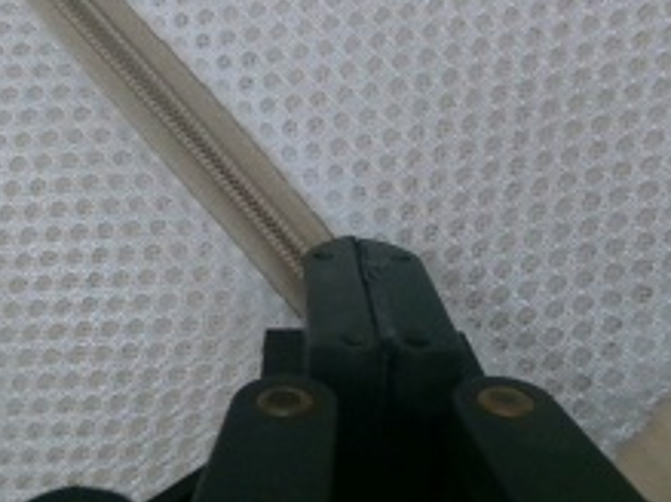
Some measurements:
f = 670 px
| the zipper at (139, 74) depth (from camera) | 0.123 meters. |
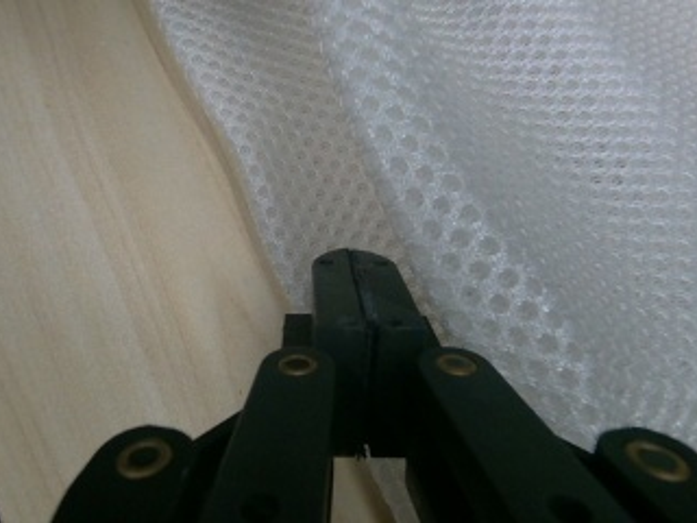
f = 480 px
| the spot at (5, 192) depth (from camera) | 0.109 meters. |
